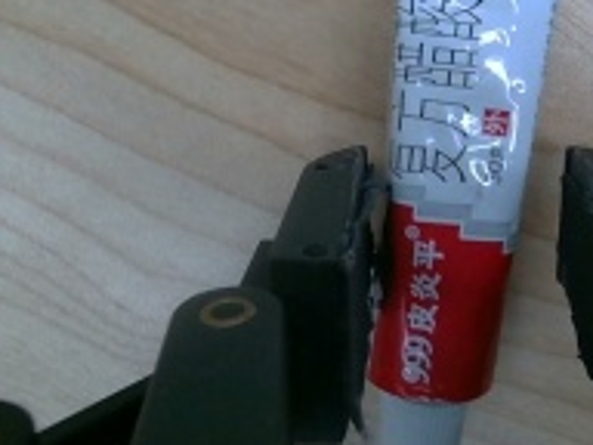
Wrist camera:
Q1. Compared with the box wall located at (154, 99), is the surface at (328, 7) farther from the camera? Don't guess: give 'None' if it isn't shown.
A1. None

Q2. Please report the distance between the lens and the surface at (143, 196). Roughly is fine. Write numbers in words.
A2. twelve centimetres

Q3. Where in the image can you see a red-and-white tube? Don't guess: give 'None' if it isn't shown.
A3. (477, 106)

